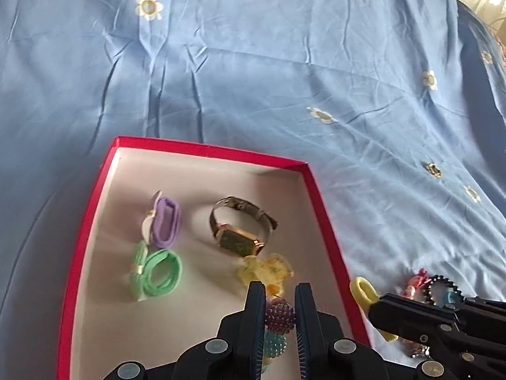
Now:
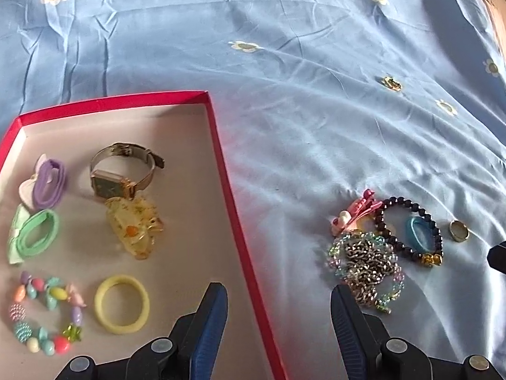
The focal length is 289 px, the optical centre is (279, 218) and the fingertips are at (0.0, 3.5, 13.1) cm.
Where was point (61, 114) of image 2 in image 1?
[166, 148]
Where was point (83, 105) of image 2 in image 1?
[191, 147]
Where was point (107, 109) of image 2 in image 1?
[215, 156]
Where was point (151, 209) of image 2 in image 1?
[285, 272]
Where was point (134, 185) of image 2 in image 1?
[262, 245]
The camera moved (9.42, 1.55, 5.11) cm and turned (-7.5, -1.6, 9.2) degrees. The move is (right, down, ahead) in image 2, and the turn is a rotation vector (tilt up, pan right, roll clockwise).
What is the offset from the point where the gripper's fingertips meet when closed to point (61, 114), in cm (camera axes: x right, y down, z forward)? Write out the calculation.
In image 1: (166, 148)
Lens distortion: too large to triangulate
Estimated depth ≈ 20.6 cm
Right of the camera ≈ -21.0 cm
Down from the camera ≈ -10.0 cm
From the fingertips = (right, down, depth) − fingertips = (-21.0, -10.0, 20.6) − (0.0, 3.5, 13.1) = (-21.0, -13.5, 7.5) cm
Is that point where the fingertips would close? no
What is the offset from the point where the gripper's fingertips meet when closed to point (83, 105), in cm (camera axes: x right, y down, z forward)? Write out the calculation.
In image 1: (191, 147)
Lens distortion: too large to triangulate
Estimated depth ≈ 21.1 cm
Right of the camera ≈ -18.5 cm
Down from the camera ≈ -10.6 cm
From the fingertips = (right, down, depth) − fingertips = (-18.5, -10.6, 21.1) − (0.0, 3.5, 13.1) = (-18.5, -14.1, 8.0) cm
Is that point where the fingertips would close? no
